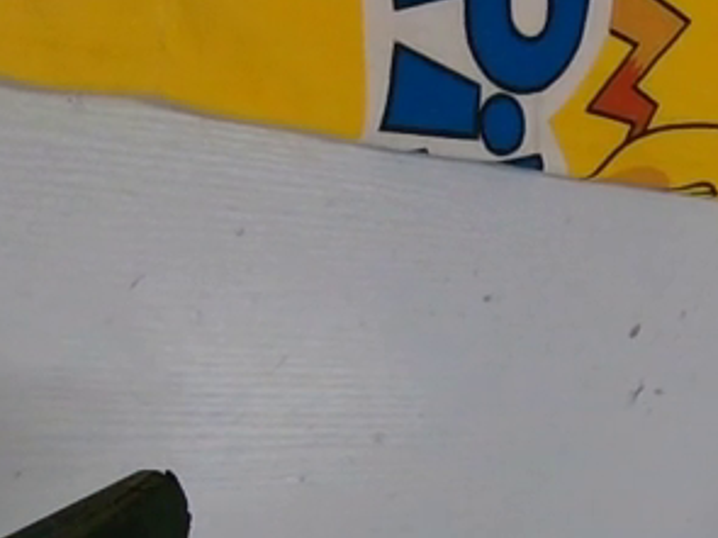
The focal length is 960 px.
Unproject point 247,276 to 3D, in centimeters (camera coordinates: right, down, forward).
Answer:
(-2.9, 0.3, 26.6)

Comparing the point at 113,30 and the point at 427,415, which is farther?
the point at 427,415

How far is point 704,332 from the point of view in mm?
359

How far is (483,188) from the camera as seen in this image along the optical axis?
29.1 cm

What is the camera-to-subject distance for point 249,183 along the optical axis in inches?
10.17

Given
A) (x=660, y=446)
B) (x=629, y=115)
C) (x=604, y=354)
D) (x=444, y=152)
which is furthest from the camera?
(x=660, y=446)

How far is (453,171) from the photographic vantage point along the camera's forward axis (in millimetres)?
284

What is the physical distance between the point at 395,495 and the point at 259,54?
14.7 centimetres

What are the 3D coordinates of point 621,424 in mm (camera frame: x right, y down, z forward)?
(101, 60, 354)

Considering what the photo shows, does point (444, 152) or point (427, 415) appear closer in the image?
point (444, 152)

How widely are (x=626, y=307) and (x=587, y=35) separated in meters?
0.099

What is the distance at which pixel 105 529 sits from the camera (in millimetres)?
123

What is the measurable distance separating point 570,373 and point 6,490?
184 mm

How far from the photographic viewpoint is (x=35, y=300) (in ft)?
0.797

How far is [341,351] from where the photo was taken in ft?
0.941

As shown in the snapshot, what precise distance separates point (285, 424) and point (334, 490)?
31 mm

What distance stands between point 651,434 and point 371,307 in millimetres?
146

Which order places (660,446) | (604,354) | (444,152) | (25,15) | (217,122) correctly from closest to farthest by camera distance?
(25,15) < (217,122) < (444,152) < (604,354) < (660,446)

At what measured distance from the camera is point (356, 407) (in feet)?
0.969

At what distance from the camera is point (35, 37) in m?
0.224

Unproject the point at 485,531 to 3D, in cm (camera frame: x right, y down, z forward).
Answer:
(4.6, 9.6, 33.8)

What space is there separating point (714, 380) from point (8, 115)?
275 mm

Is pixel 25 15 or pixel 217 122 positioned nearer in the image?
pixel 25 15
